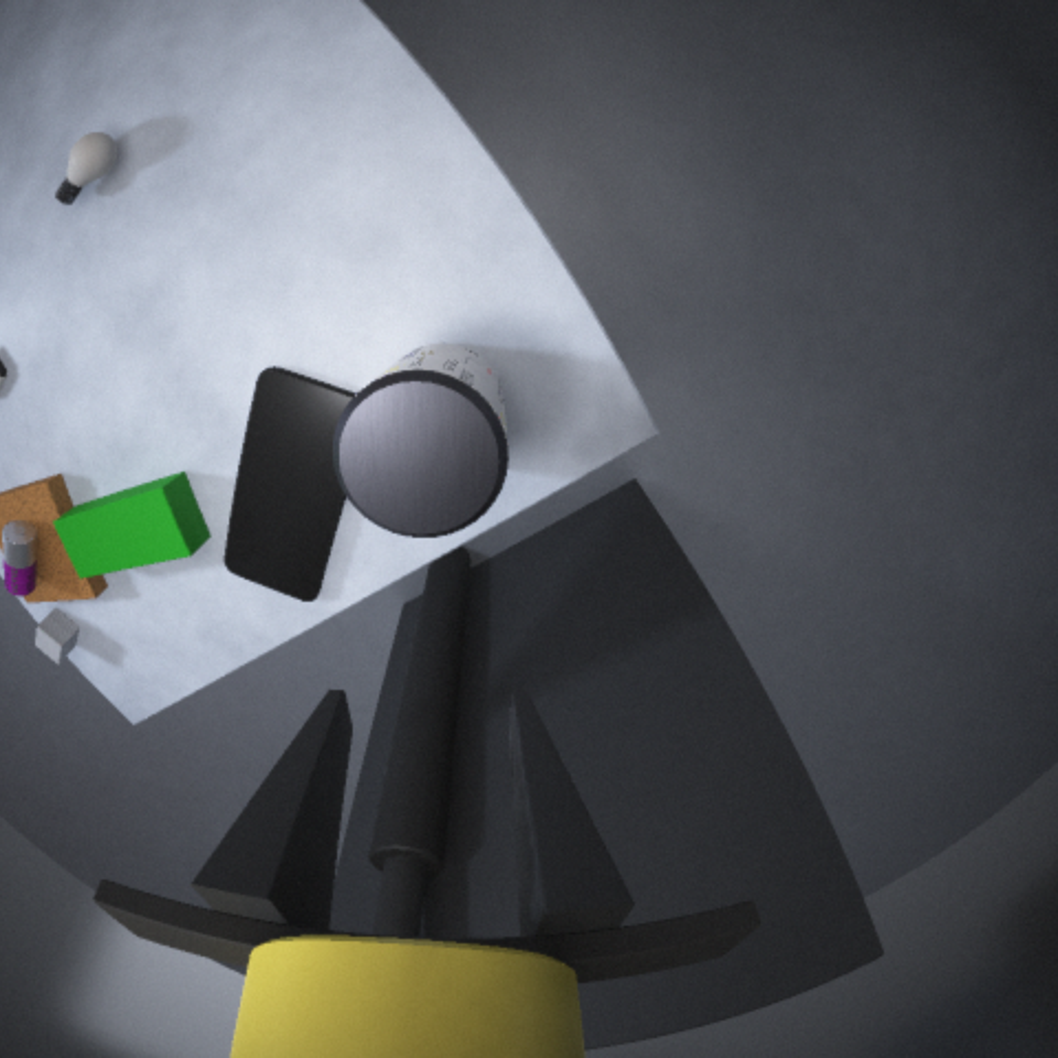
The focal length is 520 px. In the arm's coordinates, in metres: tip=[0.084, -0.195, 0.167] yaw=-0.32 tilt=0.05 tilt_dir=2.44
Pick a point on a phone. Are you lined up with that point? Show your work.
Phone: at (287, 486)
Where the gripper would land: (455, 529)
Gap right in the image ≈ -0.118 m
Gap up in the image ≈ -0.020 m (as if seen from straight overhead; perspective puts the point's pixel above the landing spot)
Image right, in the arm's axes = (cos(yaw), sin(yaw)) = (cos(-0.32), sin(-0.32)) = (0.949, -0.315)
Image up, in the arm's axes = (-sin(yaw), cos(yaw)) = (0.315, 0.949)
Move = gap right × image right + gap up × image up = -0.118 × (0.949, -0.315) + (-0.020) × (0.315, 0.949) = (-0.118, 0.018) m
Goal = tip + move = (0.084, -0.195) + (-0.118, 0.018) = (-0.034, -0.177) m
Length of the move = √((-0.118)² + 0.018²) = 0.119 m
Lined up (within 0.02 m)? 0.119 ≥ 0.02, so no
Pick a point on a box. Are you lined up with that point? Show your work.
Box: at (133, 527)
Where the gripper would land: (455, 529)
Gap right in the image ≈ -0.238 m
Gap up in the image ≈ -0.042 m
Image right, in the arm's axes = (cos(yaw), sin(yaw)) = (cos(-0.32), sin(-0.32)) = (0.949, -0.315)
Image up, in the arm's axes = (-sin(yaw), cos(yaw)) = (0.315, 0.949)
Move = gap right × image right + gap up × image up = -0.238 × (0.949, -0.315) + (-0.042) × (0.315, 0.949) = (-0.239, 0.035) m
Goal = tip + move = (0.084, -0.195) + (-0.239, 0.035) = (-0.155, -0.160) m
Length of the move = √((-0.239)² + 0.035²) = 0.242 m
Lined up (within 0.02 m)? 0.242 ≥ 0.02, so no
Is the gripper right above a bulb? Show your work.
Bulb: at (87, 164)
Where the gripper would land: (455, 529)
Gap right in the image ≈ -0.241 m
Gap up in the image ≈ 0.214 m
Image right, in the arm's axes = (cos(yaw), sin(yaw)) = (cos(-0.32), sin(-0.32)) = (0.949, -0.315)
Image up, in the arm's axes = (-sin(yaw), cos(yaw)) = (0.315, 0.949)
Move = gap right × image right + gap up × image up = -0.241 × (0.949, -0.315) + 0.214 × (0.315, 0.949) = (-0.161, 0.279) m
Goal = tip + move = (0.084, -0.195) + (-0.161, 0.279) = (-0.077, 0.084) m
Length of the move = √((-0.161)² + 0.279²) = 0.322 m
Lined up (within 0.02 m)? 0.322 ≥ 0.02, so no
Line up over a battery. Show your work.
Battery: at (20, 556)
Where the gripper would land: (455, 529)
Gap right in the image ≈ -0.370 m
Gap up in the image ≈ -0.064 m
Image right, in the arm's axes = (cos(yaw), sin(yaw)) = (cos(-0.32), sin(-0.32)) = (0.949, -0.315)
Image up, in the arm's axes = (-sin(yaw), cos(yaw)) = (0.315, 0.949)
Move = gap right × image right + gap up × image up = -0.370 × (0.949, -0.315) + (-0.064) × (0.315, 0.949) = (-0.371, 0.056) m
Goal = tip + move = (0.084, -0.195) + (-0.371, 0.056) = (-0.287, -0.139) m
Length of the move = √((-0.371)² + 0.056²) = 0.375 m
Lined up before the move (within 0.02 m)? 0.375 ≥ 0.02, so no
